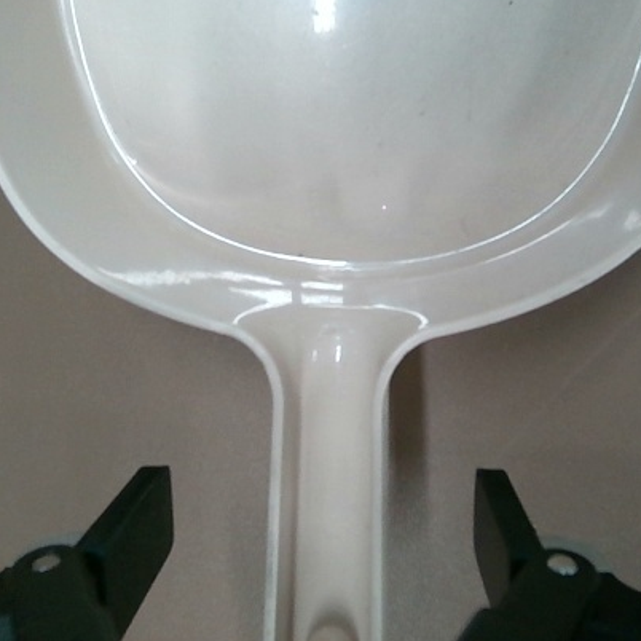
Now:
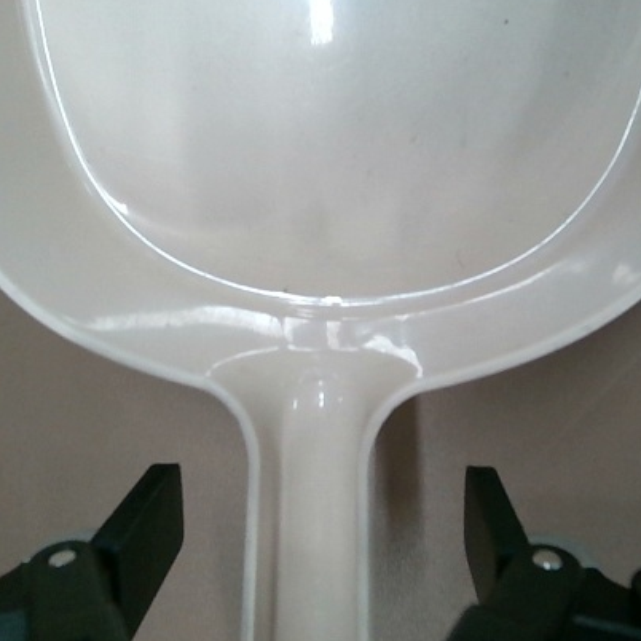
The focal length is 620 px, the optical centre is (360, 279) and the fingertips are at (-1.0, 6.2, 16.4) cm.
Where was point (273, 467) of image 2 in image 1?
[295, 410]
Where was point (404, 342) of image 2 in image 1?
[412, 299]
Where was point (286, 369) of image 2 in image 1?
[305, 322]
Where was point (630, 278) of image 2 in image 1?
[630, 228]
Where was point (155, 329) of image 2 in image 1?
[182, 284]
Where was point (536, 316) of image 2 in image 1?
[535, 275]
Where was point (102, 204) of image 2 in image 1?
[129, 174]
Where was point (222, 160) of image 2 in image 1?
[242, 132]
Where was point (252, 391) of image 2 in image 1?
[276, 339]
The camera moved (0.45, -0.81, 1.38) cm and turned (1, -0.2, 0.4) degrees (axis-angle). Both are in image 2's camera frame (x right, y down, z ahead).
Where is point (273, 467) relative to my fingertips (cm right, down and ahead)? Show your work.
Match in image 1: (295, 410)
Lens distortion: small
Corrected for the turn = (295, 410) rotated by (-1, 0.2, -0.4) degrees = (298, 422)
Shift in y = 422 - 467 = -45 px
Pixels from centre = 422 - 279 = 143 px
Depth = (focal length × move down - pixels from centre × move ahead) / shift = (620 × (-0.81) - 143 × 1.38) / (-45) = (-502.2 - 197.34) / (-45) = -699.54 / (-45) = 15.5 cm
Right of the camera = (x - centre x) × depth / focal length = (273 - 360) × 15.5 / 620 = -2.2 cm
Down from the camera = (y - centre y) × depth / focal length = (467 - 279) × 15.5 / 620 = 4.7 cm
From the fingertips = (right, down, depth) - fingertips = (-2.2, 4.7, 15.5) - (-1.0, 6.2, 16.4) = (-1.2, -1.5, -0.9) cm
Between the fingers? maybe
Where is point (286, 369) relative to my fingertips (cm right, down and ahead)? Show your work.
Match in image 1: (305, 322)
Lens distortion: small
Corrected for the turn = (305, 322) rotated by (-1, 0.2, -0.4) degrees = (307, 333)
Shift in y = 333 - 369 = -36 px
Pixels from centre = 333 - 279 = 54 px
Depth = (focal length × move down - pixels from centre × move ahead) / shift = (620 × (-0.81) - 54 × 1.38) / (-36) = (-502.2 - 74.52) / (-36) = -576.72 / (-36) = 16.0 cm
Right of the camera = (x - centre x) × depth / focal length = (286 - 360) × 16.0 / 620 = -1.9 cm
Down from the camera = (y - centre y) × depth / focal length = (369 - 279) × 16.0 / 620 = 2.3 cm
From the fingertips = (right, down, depth) - fingertips = (-1.9, 2.3, 16.0) - (-1.0, 6.2, 16.4) = (-0.9, -3.9, -0.4) cm
Between the fingers? no
